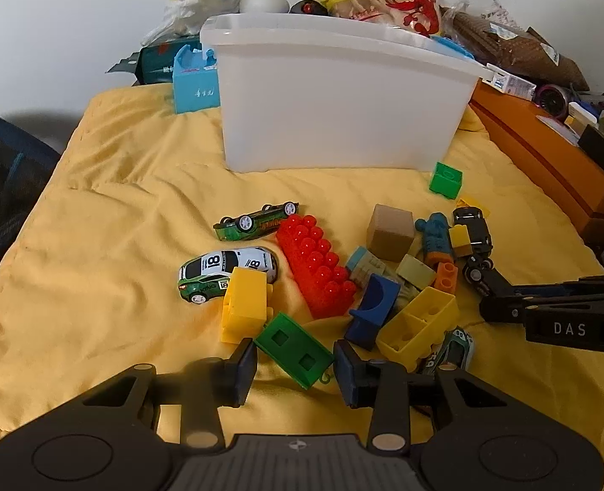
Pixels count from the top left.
- Say how much deeper the long red studded brick at (316,265) sits than the flat green block at (293,349). I need it in millimetres.
- about 50 mm
- In this image, which is closer: the orange box at (549,165) or the green car at (256,222)?
- the green car
- The green car at (256,222) from the yellow brick at (246,305), distance? I need it in millimetres.
- about 74 mm
- In this picture, how far from the camera is the yellow cloth at (124,228)? I need it in millimetres.
- about 222 mm
- Which is further into the scene, the yellow brick at (246,305) or the spot at pixel (494,147)?
- the spot at pixel (494,147)
